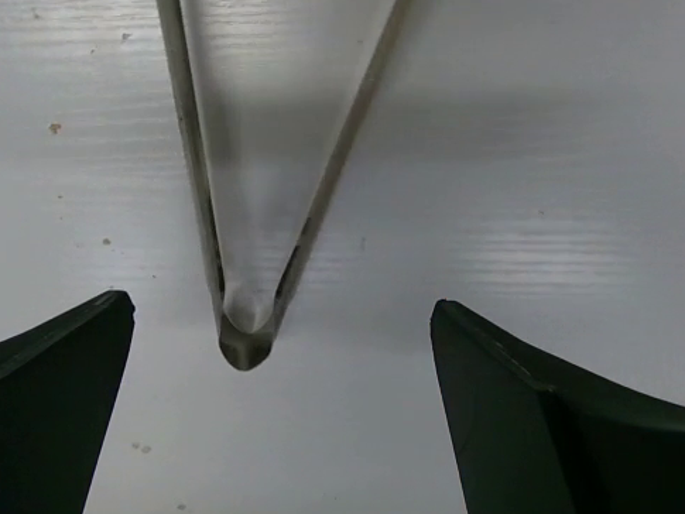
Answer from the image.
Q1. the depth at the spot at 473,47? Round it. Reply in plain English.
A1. Its depth is about 18 centimetres.

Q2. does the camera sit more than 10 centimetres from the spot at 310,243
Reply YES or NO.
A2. YES.

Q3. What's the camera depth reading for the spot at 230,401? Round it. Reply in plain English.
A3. The camera is 24 centimetres from the spot at 230,401.

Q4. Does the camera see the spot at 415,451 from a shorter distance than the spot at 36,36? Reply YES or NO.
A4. NO.

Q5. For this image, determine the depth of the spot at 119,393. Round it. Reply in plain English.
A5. About 24 centimetres.

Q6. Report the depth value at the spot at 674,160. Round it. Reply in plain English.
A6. Maybe 20 centimetres.

